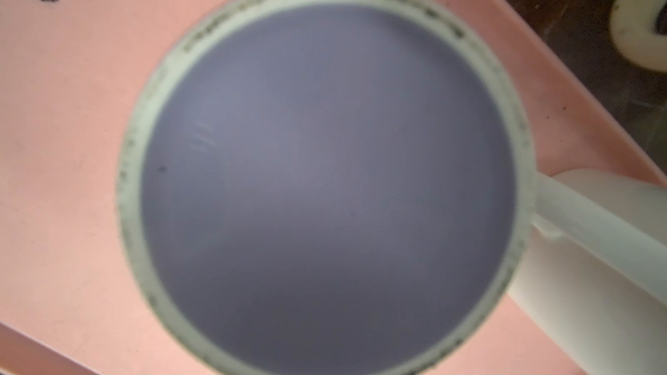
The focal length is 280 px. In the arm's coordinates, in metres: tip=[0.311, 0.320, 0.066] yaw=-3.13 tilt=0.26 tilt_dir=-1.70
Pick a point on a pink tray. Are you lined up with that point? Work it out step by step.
Pink tray: at (41, 69)
Where the gripper would land: (315, 238)
Offset right in the picture: about -0.117 m
Offset up in the picture: about 0.079 m
Picture right, in the arm's axes = (cos(yaw), sin(yaw)) = (cos(-3.13), sin(-3.13)) = (-1.000, -0.012)
Picture up, in the arm's axes = (-sin(yaw), cos(yaw)) = (0.012, -1.000)
Move = offset right * picture right + offset up * picture up = -0.117 * (-1.000, -0.012) + 0.079 * (0.012, -1.000) = (0.118, -0.078) m
Target = tip + move = (0.311, 0.320) + (0.118, -0.078) = (0.429, 0.242) m
Length of the move = sqrt(0.118^2 + (-0.078)^2) = 0.141 m
Lined up (within 0.02 m)? 0.141 >= 0.02, so no
